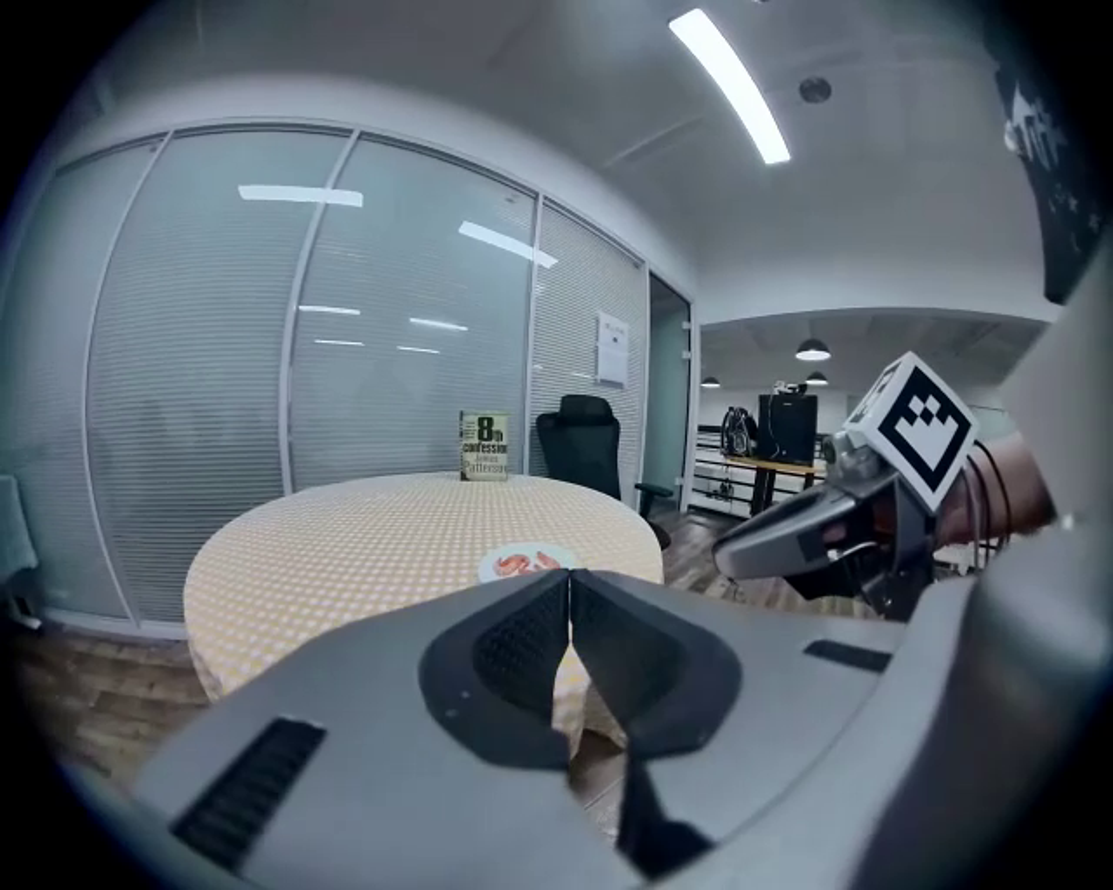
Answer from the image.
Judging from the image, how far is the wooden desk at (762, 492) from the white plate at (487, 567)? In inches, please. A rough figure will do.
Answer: 92 in
